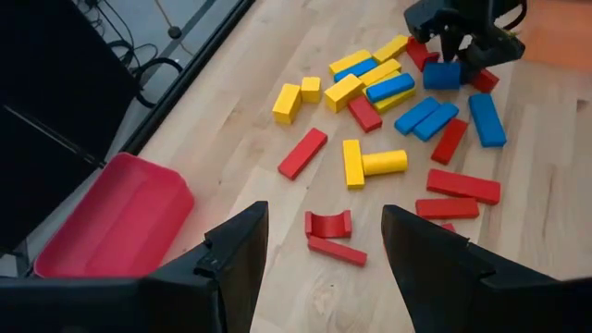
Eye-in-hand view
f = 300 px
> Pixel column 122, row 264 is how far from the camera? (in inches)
17
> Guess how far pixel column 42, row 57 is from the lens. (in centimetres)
121
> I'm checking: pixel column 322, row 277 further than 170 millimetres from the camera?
yes
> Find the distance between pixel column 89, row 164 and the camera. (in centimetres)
149
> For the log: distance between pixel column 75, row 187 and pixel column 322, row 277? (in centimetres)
159
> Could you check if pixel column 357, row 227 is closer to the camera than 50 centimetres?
yes
